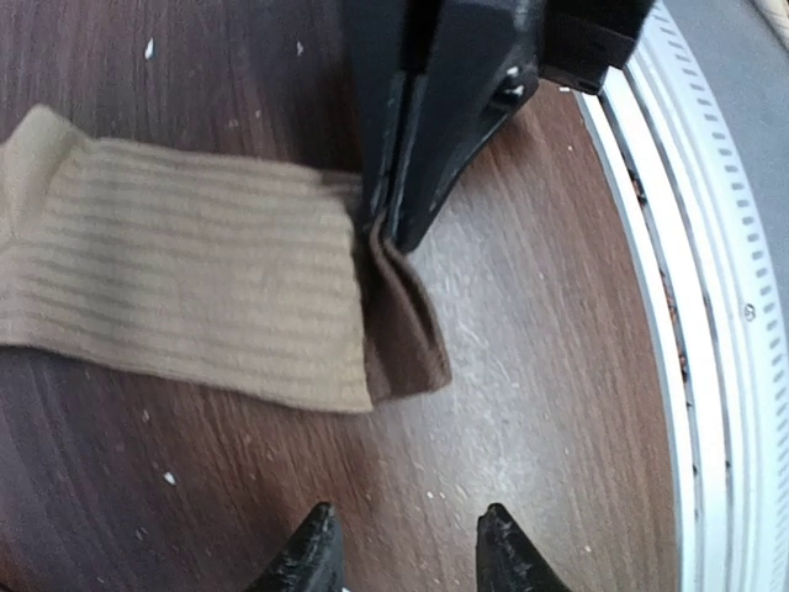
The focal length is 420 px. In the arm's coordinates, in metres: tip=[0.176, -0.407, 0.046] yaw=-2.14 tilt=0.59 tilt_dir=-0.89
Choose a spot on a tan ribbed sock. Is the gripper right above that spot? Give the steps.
Tan ribbed sock: pixel (199, 268)
Where the gripper would land: (385, 481)
Gap right in the picture ≈ -0.063 m
Gap up in the picture ≈ 0.069 m
Picture right, in the arm's axes = (cos(yaw), sin(yaw)) = (cos(-2.14), sin(-2.14)) = (-0.539, -0.842)
Picture up, in the arm's axes = (-sin(yaw), cos(yaw)) = (0.842, -0.539)
Move = gap right · picture right + gap up · picture up = -0.063 · (-0.539, -0.842) + 0.069 · (0.842, -0.539) = (0.092, 0.016) m
New position = tip + move = (0.176, -0.407) + (0.092, 0.016) = (0.268, -0.391) m
Length of the move = √(0.092² + 0.016²) = 0.093 m
Lined up (within 0.02 m)? 0.093 ≥ 0.02, so no
